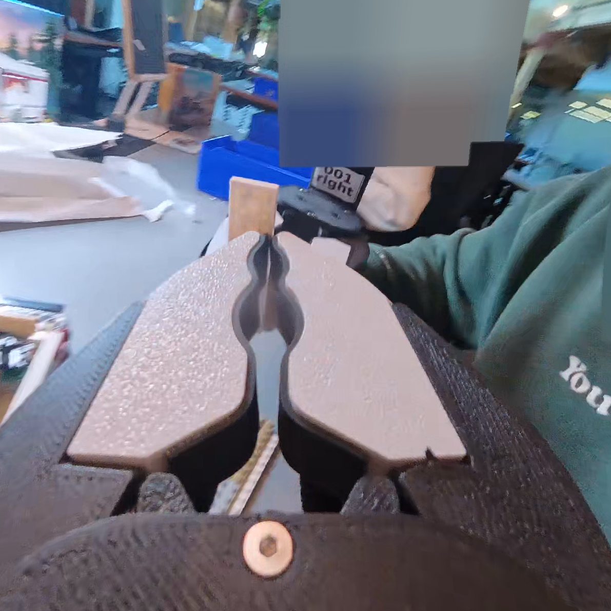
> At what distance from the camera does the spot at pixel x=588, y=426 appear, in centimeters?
Roughly 27.4 cm.
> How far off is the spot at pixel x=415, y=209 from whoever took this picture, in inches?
The depth is 47.9 in.
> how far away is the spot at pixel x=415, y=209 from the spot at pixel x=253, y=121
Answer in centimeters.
Straight line: 66.4 cm.
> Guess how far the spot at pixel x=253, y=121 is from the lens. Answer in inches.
That's 55.7 in.
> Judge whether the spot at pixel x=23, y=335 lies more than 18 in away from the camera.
No
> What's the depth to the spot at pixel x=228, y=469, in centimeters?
7.7 cm.
